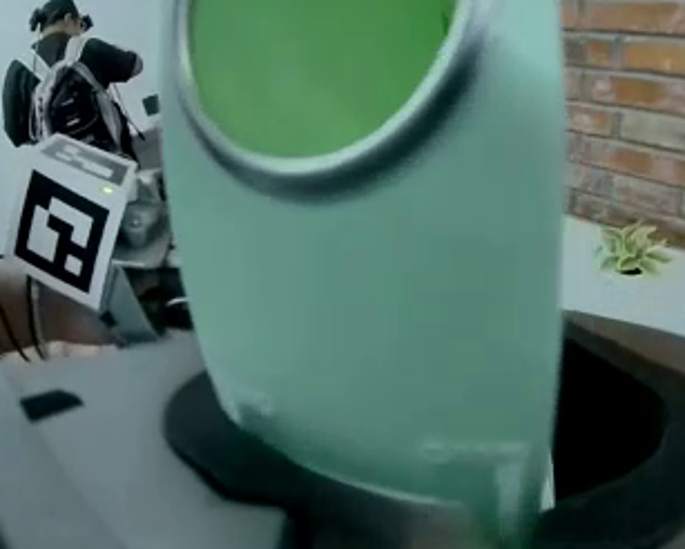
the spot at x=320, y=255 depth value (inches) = 2
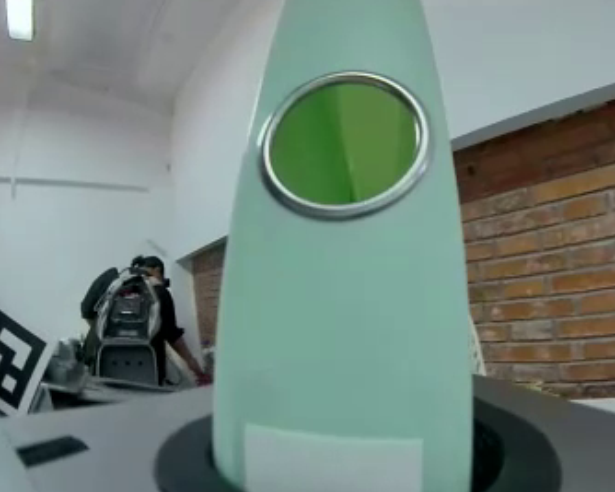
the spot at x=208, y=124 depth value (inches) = 73
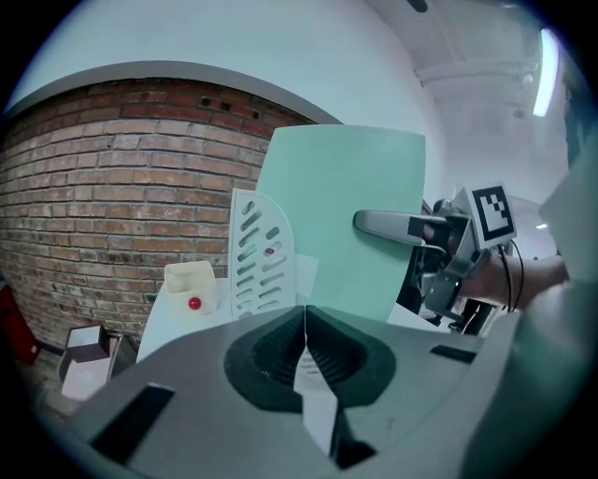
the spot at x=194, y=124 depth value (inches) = 13
